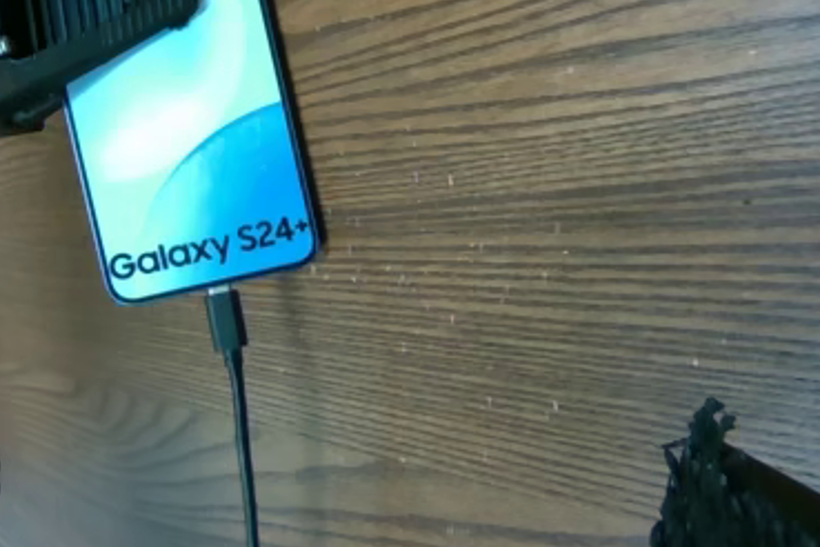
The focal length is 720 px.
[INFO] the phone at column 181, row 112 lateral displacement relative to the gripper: 2 inches left
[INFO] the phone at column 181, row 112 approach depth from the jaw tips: 7 inches
